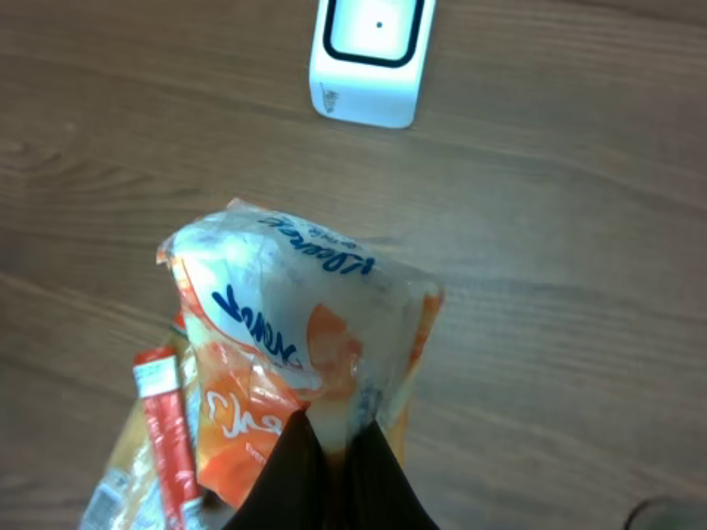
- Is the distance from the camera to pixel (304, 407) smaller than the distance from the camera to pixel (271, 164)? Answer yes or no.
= Yes
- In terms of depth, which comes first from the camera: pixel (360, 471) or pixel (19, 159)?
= pixel (360, 471)
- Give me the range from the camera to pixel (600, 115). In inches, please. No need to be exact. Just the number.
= 16
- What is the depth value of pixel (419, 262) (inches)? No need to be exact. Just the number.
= 16
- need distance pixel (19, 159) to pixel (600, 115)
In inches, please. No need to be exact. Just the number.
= 21
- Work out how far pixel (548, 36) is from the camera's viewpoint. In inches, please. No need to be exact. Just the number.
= 17
